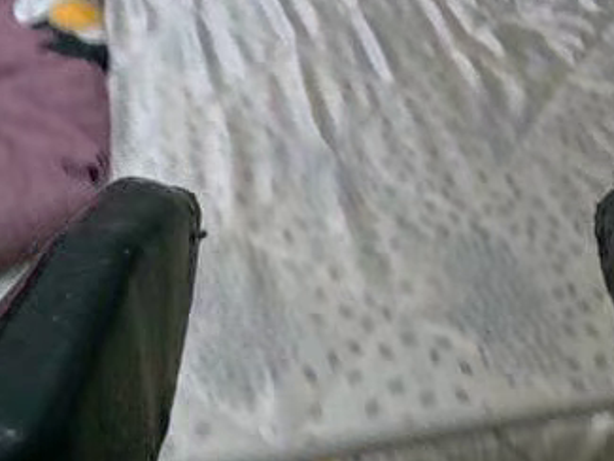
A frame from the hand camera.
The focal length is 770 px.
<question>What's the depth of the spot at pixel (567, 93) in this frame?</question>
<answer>61.7 cm</answer>
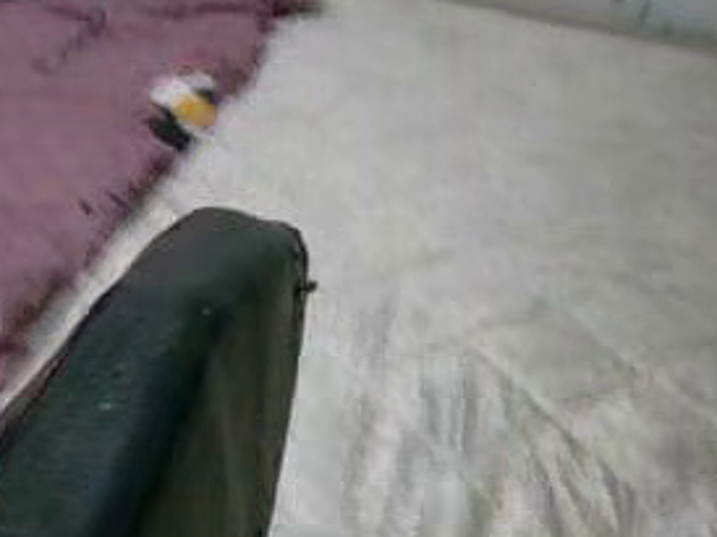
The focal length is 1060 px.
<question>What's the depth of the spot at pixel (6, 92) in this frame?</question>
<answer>98.4 cm</answer>
